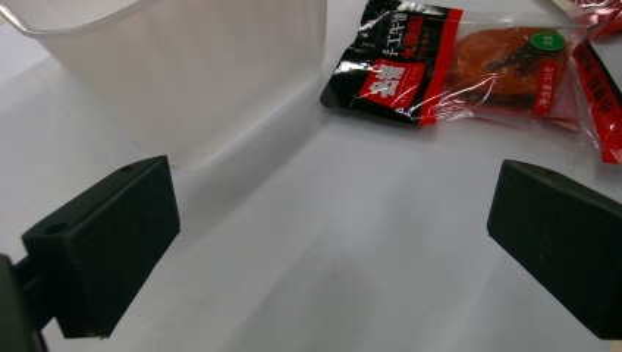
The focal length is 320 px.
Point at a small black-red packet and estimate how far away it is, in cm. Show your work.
Position in the image: (388, 79)
Edge pixels: (347, 47), (446, 70)
Size in pixels = sqrt((446 - 347)^2 + (70 - 47)^2) = 102 px
Physical size: about 6.7 cm
Depth = focal length * physical size / size in pixels = 320 * 6.7 / 102 = 21.0 cm
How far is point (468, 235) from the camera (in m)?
0.146
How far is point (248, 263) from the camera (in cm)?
14.9
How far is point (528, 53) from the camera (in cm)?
17.8
